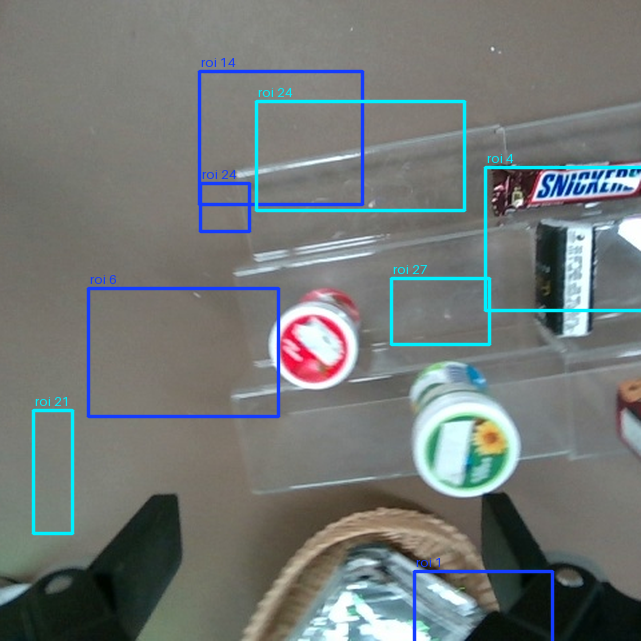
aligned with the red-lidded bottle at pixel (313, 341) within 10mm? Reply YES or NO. NO
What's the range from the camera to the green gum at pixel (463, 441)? 266mm
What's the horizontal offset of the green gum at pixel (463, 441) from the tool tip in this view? right by 60mm
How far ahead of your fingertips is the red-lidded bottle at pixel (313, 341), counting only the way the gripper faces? 171mm
